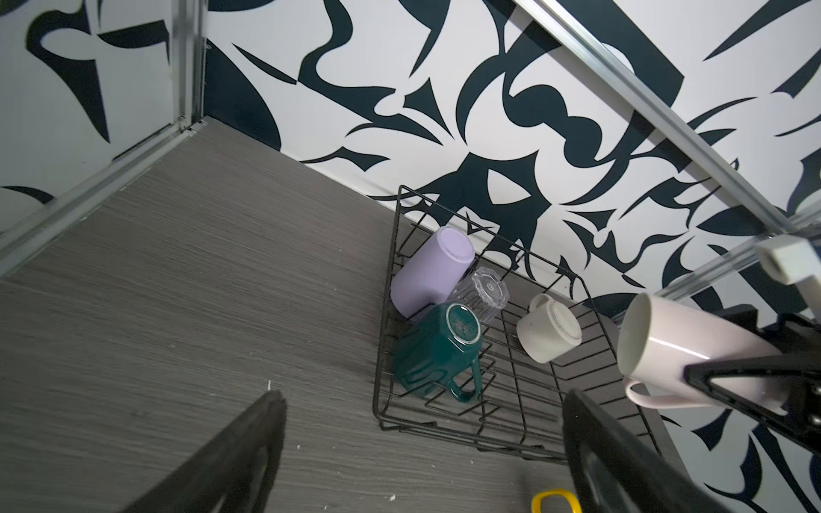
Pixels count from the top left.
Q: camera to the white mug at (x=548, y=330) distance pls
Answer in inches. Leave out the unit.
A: 19.4
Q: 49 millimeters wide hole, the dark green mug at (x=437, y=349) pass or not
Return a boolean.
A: False
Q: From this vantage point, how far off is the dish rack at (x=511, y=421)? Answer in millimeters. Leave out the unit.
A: 449
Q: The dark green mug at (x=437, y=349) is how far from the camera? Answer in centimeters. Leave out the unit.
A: 31.3
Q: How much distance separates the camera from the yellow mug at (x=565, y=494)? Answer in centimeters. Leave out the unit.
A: 33.6
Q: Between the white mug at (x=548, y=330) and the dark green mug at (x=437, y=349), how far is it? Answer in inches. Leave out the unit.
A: 10.7
